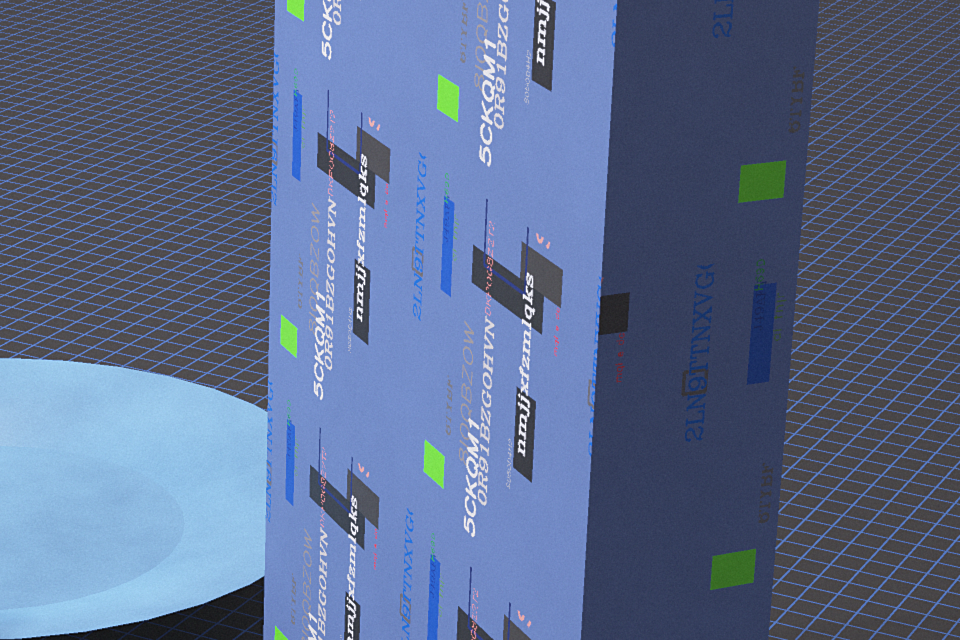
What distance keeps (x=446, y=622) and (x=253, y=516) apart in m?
0.248

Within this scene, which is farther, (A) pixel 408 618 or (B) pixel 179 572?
(B) pixel 179 572

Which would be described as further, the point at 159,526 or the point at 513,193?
the point at 159,526

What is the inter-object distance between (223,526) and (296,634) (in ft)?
0.460

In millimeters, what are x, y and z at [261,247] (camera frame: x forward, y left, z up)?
(1369, 95, 31)

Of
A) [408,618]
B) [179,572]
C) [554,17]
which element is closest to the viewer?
[554,17]

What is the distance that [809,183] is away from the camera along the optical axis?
148.6 centimetres

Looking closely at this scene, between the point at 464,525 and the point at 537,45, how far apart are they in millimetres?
139

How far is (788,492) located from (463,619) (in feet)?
1.105

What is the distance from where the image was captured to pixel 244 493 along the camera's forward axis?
1094 mm

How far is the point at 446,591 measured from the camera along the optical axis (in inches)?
32.83

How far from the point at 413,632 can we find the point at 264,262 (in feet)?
1.678

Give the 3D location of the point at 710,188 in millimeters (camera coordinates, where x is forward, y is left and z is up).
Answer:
(736, -54, 31)

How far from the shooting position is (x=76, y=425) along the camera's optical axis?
115.1 centimetres

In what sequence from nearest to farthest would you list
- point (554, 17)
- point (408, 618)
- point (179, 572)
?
point (554, 17) → point (408, 618) → point (179, 572)

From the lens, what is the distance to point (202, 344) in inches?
49.50

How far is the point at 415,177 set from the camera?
0.820 metres

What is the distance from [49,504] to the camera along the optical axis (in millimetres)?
1096

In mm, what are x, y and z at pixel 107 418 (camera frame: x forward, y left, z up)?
(1153, 136, -36)

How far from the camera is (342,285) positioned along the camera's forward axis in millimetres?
874

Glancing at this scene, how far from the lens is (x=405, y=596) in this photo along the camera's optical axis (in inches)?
33.83

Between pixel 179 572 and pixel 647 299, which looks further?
pixel 179 572

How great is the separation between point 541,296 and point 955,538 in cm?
38.9
